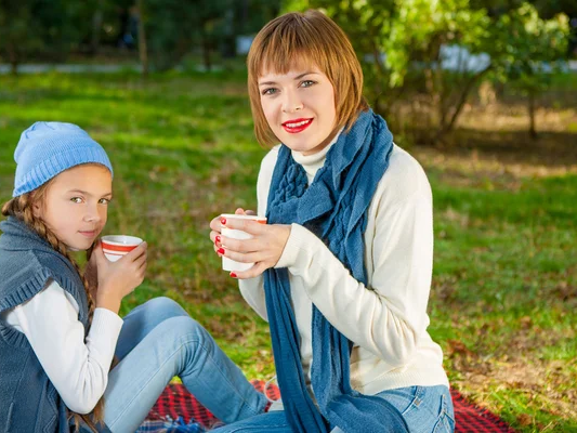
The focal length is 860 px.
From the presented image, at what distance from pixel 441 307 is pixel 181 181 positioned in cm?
402

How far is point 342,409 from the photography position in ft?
8.47

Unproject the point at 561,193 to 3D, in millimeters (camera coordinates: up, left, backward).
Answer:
(223, -2616, -8300)

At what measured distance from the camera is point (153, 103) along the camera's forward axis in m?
14.4

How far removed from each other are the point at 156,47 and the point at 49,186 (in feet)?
62.9

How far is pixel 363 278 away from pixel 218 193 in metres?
5.58

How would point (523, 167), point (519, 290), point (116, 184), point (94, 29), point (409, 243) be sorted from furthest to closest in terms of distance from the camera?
1. point (94, 29)
2. point (523, 167)
3. point (116, 184)
4. point (519, 290)
5. point (409, 243)

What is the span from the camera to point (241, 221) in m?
2.36

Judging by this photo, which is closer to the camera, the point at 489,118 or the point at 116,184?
the point at 116,184

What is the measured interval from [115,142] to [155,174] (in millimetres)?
1756

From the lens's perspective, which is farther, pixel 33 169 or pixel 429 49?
pixel 429 49

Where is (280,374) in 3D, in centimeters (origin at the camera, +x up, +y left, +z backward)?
(-51, 2, -278)

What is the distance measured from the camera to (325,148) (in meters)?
2.73

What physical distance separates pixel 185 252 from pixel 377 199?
149 inches

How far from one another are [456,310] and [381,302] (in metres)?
2.81

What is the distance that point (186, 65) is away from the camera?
2186cm

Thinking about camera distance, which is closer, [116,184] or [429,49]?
[116,184]

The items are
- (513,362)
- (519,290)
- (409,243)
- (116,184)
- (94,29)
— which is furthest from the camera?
(94,29)

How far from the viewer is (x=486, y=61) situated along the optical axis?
10.6 metres

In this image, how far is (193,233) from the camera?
6.72 m

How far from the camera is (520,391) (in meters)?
4.01

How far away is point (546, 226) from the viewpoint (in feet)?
23.4

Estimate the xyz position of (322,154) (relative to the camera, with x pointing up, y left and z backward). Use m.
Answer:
(0.20, -0.11, -2.73)
